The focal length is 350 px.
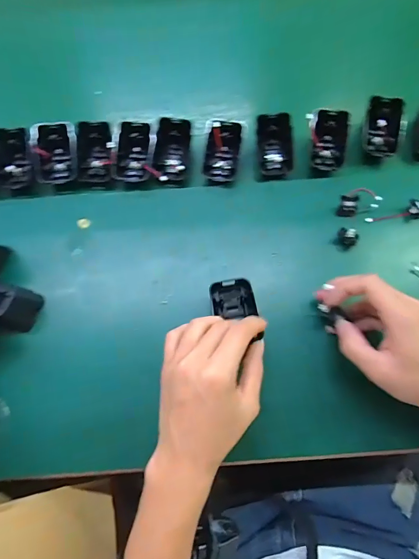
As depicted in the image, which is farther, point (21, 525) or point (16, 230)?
point (16, 230)

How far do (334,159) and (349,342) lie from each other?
0.756 feet

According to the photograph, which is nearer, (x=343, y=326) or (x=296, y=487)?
(x=343, y=326)

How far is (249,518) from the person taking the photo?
39.1 cm

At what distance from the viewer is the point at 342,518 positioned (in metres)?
0.40

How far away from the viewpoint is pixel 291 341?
0.38m

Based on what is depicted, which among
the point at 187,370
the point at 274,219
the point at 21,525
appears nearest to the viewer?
the point at 187,370

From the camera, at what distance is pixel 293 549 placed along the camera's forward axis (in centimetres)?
37.2

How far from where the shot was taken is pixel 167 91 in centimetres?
64.5

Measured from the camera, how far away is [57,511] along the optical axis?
1.111 feet

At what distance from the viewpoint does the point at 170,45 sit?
60.6cm

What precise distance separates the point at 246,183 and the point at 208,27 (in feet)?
1.19

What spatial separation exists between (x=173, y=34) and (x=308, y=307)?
0.53m

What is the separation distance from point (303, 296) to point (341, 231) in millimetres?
87

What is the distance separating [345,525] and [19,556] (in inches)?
13.33

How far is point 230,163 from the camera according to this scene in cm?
41.9

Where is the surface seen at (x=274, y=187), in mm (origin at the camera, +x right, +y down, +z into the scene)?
(80, -113, 429)

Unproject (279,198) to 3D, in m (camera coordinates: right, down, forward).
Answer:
(0.085, -0.097, 0.421)

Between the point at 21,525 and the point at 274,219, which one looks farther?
the point at 274,219

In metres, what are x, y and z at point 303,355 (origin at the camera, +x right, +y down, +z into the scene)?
(0.099, 0.081, 0.368)

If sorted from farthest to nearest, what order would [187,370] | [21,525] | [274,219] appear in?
[274,219], [21,525], [187,370]

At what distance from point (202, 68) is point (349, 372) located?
58.0 cm

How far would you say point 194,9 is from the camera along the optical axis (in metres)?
0.58
